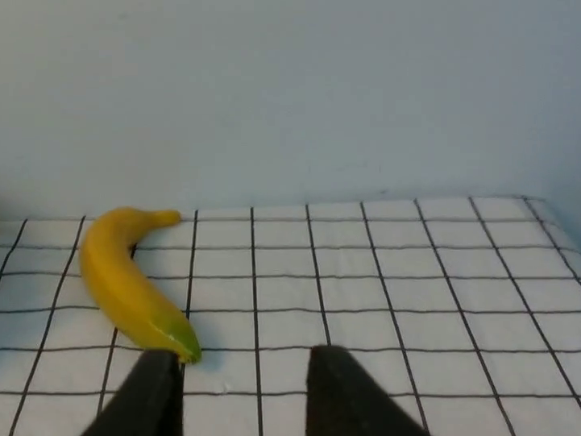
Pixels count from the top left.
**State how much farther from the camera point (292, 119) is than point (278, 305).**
8.2 cm.

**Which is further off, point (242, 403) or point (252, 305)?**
Point (252, 305) sits farther back.

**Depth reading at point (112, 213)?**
Close to 56.2 cm.

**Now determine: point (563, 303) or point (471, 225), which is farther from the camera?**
Point (471, 225).

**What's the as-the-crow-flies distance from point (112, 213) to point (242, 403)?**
They're about 20.1 cm apart.

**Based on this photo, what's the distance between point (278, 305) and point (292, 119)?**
I'd say 16.5 cm.

